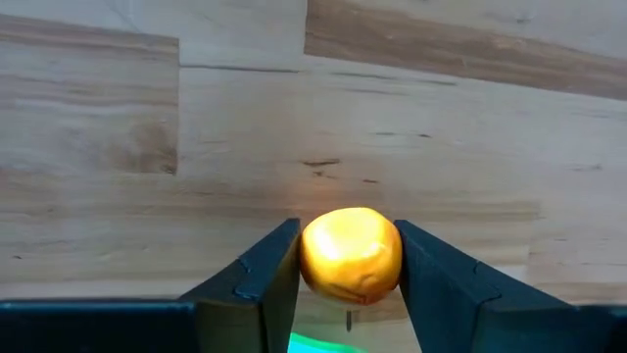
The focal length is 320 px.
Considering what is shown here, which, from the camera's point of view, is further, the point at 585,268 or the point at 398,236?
the point at 585,268

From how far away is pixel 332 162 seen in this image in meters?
0.115

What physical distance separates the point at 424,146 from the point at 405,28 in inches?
1.69

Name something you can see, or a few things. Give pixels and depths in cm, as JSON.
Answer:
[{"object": "small orange fruit", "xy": [352, 254], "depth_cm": 8.3}]

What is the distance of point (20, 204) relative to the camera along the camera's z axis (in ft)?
0.312

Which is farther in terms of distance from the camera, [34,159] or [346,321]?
[346,321]

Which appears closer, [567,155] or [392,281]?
[392,281]

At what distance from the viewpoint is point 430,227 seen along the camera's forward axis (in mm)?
129

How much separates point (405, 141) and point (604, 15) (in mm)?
99

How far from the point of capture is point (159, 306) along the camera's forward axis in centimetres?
3.5

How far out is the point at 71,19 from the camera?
89 mm

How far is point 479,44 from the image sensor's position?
0.118 metres

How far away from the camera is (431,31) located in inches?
4.46

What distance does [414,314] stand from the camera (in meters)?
0.083

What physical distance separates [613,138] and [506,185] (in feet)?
0.189

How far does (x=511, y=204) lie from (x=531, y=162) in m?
0.020

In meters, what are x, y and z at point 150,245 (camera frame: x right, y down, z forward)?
(-0.055, 0.022, 0.106)

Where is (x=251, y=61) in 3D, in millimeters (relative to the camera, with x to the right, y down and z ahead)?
(-21, -38, 102)
